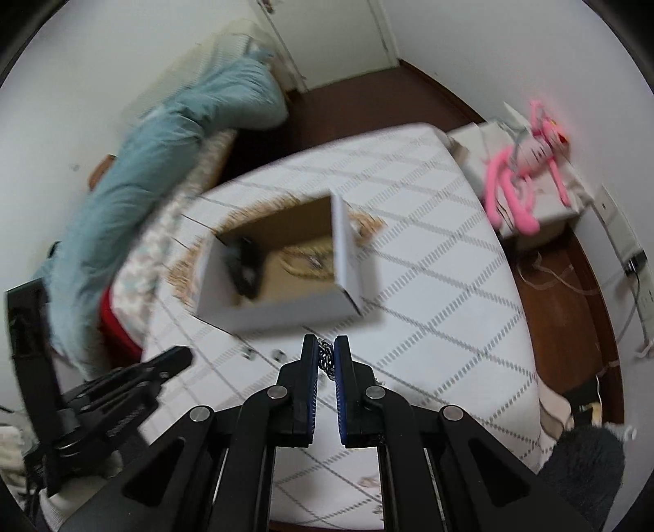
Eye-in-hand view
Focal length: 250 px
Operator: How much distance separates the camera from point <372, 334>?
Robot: 9.9 in
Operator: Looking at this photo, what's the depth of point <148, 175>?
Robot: 19.1 in
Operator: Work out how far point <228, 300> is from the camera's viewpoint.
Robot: 12.5 in
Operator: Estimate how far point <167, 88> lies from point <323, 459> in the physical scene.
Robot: 103.1 in
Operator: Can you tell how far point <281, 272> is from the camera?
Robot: 12.9 in
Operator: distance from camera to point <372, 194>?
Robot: 13.3 in
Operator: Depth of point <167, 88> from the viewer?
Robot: 55.9 in
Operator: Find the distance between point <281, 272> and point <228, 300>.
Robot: 3.2 in
